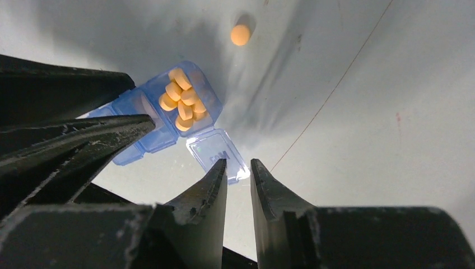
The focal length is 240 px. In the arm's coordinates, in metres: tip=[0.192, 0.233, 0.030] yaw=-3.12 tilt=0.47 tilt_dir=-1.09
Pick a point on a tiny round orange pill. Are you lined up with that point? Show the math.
Tiny round orange pill: at (241, 32)
Spot straight below the gripper: (244, 148)
Gap right in the image ~ 0.000 m
Gap up in the image ~ 0.075 m
Image right, in the arm's axes = (cos(yaw), sin(yaw)) = (cos(-3.12), sin(-3.12)) = (-1.000, -0.022)
Image up, in the arm's axes = (-sin(yaw), cos(yaw)) = (0.022, -1.000)
Move = gap right * image right + gap up * image up = 0.000 * (-1.000, -0.022) + 0.075 * (0.022, -1.000) = (0.002, -0.075) m
Target = tip + move = (0.192, 0.233) + (0.002, -0.075) = (0.194, 0.158) m
Length of the move = sqrt(0.002**2 + (-0.075)**2) = 0.075 m
Lined up (within 0.02 m)? 0.075 >= 0.02, so no
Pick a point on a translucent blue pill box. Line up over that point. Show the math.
Translucent blue pill box: at (210, 145)
Spot straight below the gripper: (244, 148)
Gap right in the image ~ -0.019 m
Gap up in the image ~ 0.008 m
Image right, in the arm's axes = (cos(yaw), sin(yaw)) = (cos(-3.12), sin(-3.12)) = (-1.000, -0.022)
Image up, in the arm's axes = (-sin(yaw), cos(yaw)) = (0.022, -1.000)
Move = gap right * image right + gap up * image up = -0.019 * (-1.000, -0.022) + 0.008 * (0.022, -1.000) = (0.019, -0.008) m
Target = tip + move = (0.192, 0.233) + (0.019, -0.008) = (0.211, 0.225) m
Length of the move = sqrt(0.019**2 + (-0.008)**2) = 0.021 m
Lined up already (within 0.02 m)? 0.021 >= 0.02, so no
